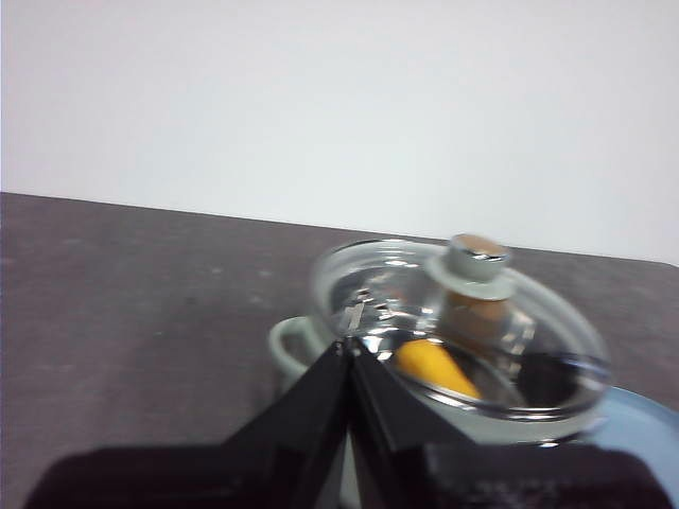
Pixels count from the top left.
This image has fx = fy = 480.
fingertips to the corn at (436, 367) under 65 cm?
Yes
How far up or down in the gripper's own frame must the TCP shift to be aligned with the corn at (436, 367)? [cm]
Down by 15.6 cm
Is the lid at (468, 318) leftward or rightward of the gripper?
Right
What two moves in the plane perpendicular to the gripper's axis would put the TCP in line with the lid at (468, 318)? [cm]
Right by 10.3 cm; down by 12.2 cm
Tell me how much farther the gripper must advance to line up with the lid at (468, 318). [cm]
24.9 cm
